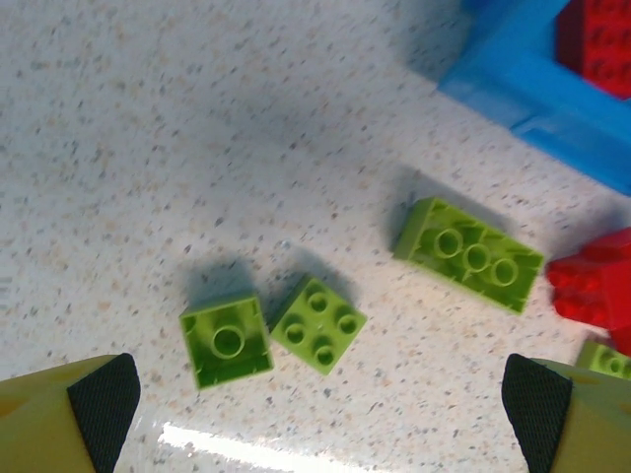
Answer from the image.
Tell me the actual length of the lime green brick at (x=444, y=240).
~6.6 cm
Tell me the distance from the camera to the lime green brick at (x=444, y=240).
~17.9 cm
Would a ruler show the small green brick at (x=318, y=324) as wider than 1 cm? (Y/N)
Y
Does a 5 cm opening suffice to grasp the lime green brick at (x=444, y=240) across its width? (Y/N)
Y
